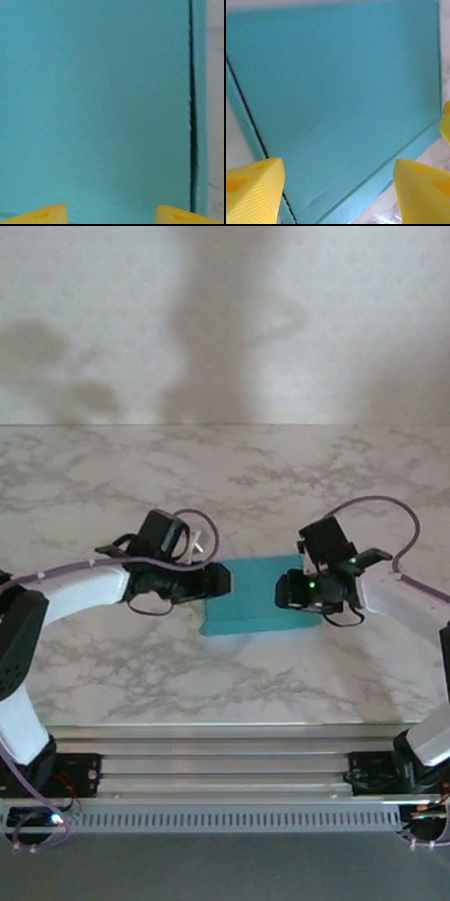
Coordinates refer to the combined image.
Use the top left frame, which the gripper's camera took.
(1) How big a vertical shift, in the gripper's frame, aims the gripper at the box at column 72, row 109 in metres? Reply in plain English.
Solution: In the wrist view, the vertical jog that puts the tool tip in line with the box at column 72, row 109 is 0.026 m up.
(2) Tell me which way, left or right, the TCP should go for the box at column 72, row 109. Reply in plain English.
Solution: To center on the box at column 72, row 109, the arm must translate left.
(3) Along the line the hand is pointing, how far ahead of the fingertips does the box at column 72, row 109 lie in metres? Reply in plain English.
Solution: Projected onto the approach axis, the distance from the fingertips to the box at column 72, row 109 comes to 0.065 m.
